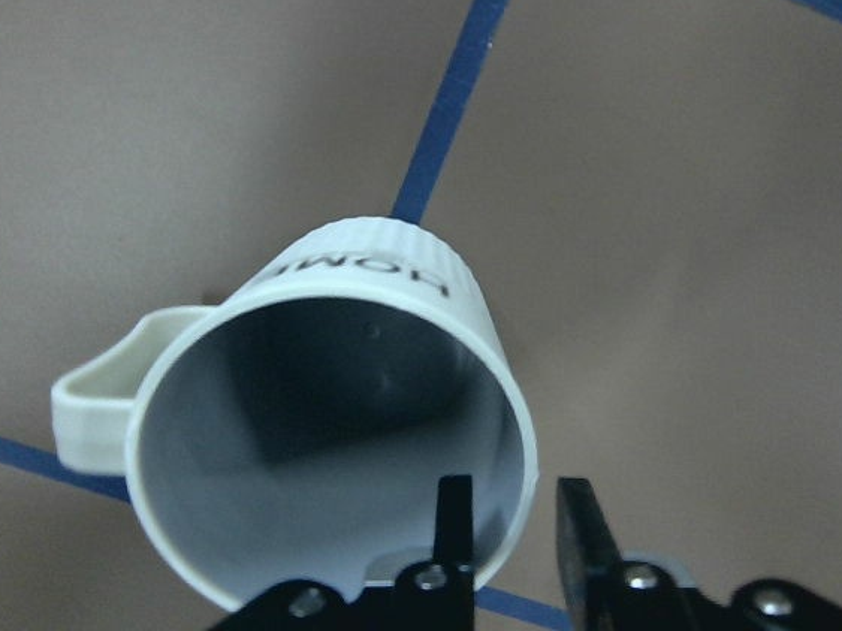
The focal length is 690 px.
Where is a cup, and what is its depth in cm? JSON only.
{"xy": [232, 440], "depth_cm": 18.6}
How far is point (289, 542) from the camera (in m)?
0.17
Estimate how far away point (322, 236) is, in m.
0.20
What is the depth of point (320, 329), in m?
0.23
